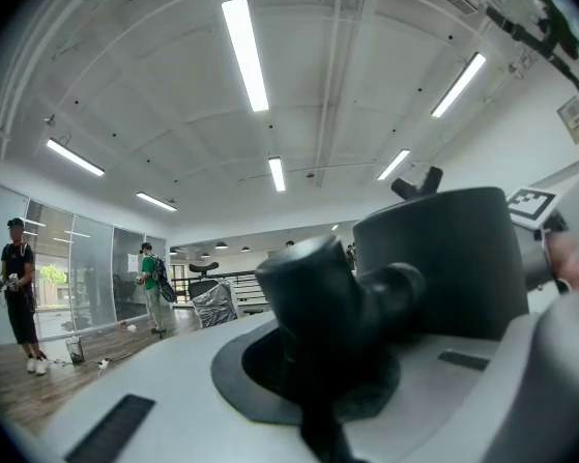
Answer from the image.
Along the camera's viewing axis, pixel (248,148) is 3.16 m out.
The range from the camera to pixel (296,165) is 3.80 m.
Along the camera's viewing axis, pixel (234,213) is 4.64 m out.
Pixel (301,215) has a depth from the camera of 4.55 m.
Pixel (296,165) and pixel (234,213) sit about 2.34 m from each other.
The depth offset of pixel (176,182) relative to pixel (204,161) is 0.59 m.
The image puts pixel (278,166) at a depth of 2.62 m.
